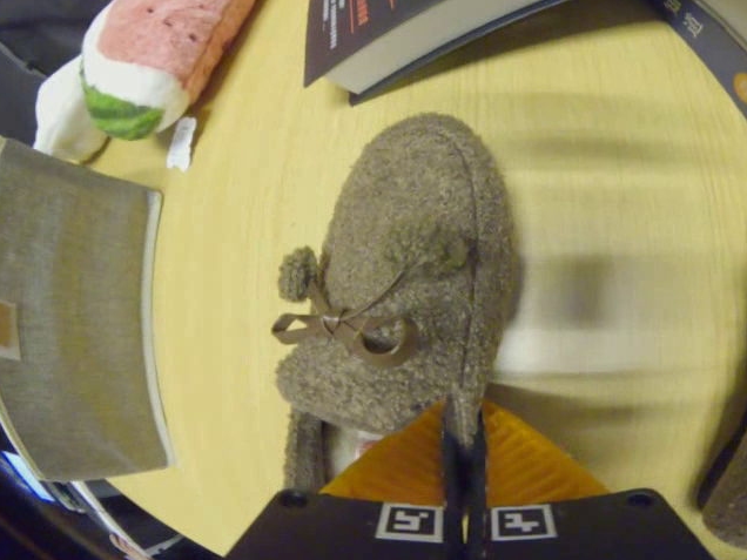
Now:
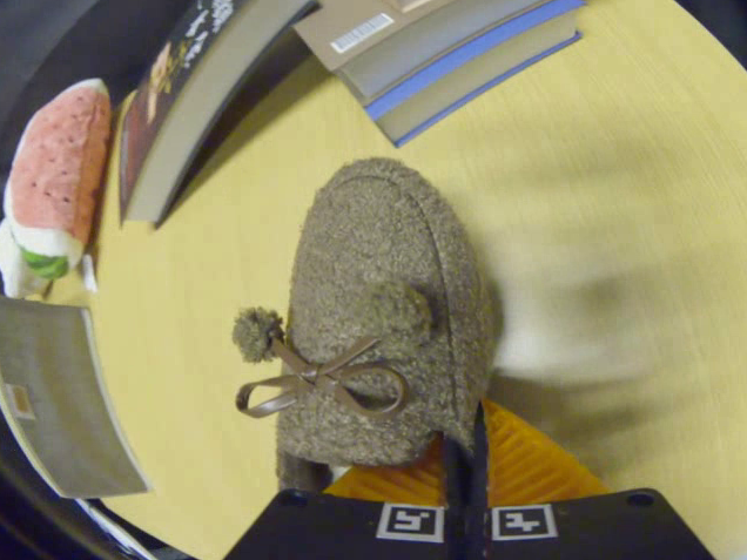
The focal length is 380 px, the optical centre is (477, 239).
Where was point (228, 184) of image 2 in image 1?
[519, 82]
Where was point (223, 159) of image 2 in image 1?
[506, 50]
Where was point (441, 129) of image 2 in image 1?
out of view
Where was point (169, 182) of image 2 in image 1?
[429, 48]
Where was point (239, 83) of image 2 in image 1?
out of view
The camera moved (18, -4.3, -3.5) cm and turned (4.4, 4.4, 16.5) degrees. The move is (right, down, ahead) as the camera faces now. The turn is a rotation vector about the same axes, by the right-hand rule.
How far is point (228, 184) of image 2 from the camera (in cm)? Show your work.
Match in image 1: (519, 82)
Lens distortion: too large to triangulate
Depth ~ 25.5 cm
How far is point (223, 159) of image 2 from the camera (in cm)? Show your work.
Match in image 1: (506, 50)
Lens distortion: too large to triangulate
Depth ~ 26.4 cm
